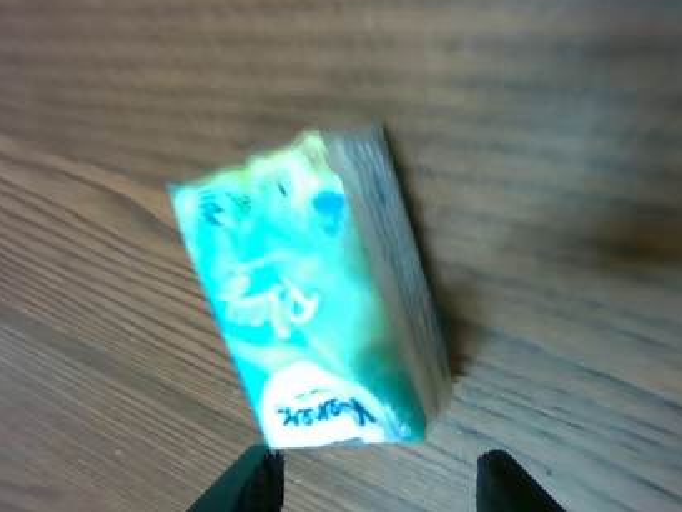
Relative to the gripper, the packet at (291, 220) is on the left.
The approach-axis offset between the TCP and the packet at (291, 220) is 40 mm.
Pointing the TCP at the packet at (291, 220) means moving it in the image up.
